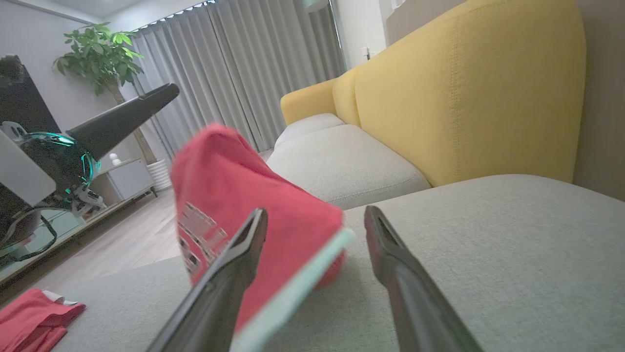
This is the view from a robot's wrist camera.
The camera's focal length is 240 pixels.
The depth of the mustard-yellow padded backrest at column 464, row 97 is 18.9 in.
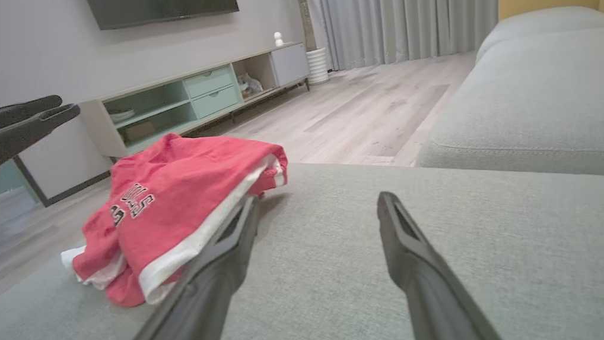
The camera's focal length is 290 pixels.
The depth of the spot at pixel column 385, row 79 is 107.9 in.
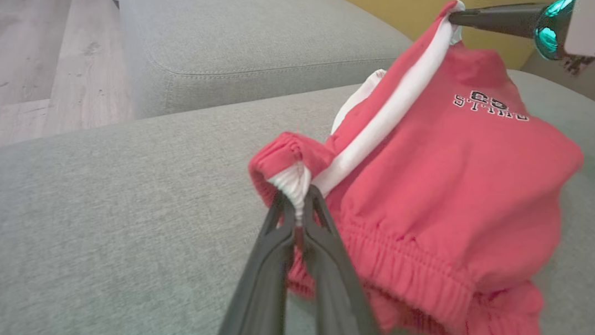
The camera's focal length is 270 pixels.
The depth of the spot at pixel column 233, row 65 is 15.4 in.
